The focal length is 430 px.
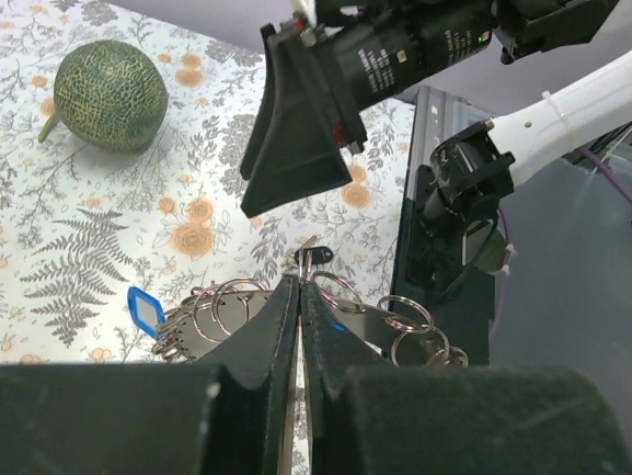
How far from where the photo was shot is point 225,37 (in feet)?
2.374

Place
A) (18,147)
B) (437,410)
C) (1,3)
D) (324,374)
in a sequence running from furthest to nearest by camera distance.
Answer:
(1,3), (18,147), (324,374), (437,410)

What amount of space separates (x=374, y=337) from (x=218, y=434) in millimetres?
424

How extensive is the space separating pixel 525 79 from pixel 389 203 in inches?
13.47

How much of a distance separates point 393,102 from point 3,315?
60.2 centimetres

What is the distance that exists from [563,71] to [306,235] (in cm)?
50.1

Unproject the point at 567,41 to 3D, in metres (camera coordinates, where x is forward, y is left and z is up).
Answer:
(0.289, -0.169, 0.131)

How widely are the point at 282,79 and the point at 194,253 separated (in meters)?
0.273

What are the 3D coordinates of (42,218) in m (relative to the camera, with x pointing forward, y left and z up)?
(0.453, 0.297, 0.020)

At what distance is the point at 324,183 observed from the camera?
293mm

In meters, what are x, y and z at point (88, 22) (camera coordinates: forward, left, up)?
(0.645, 0.351, 0.331)

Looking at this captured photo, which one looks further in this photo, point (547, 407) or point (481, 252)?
point (481, 252)

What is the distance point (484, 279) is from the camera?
54.8cm

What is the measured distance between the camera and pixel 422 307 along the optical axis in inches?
19.36

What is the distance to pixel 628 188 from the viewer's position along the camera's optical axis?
722 mm

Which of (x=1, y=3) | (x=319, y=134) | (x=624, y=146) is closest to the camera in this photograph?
(x=319, y=134)

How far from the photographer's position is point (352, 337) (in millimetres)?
93

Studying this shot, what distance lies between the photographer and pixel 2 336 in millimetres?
383

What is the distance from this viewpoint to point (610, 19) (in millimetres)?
287

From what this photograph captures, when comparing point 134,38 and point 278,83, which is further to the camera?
point 134,38

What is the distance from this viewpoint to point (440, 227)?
53.8 centimetres

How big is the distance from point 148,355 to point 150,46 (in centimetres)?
48.1
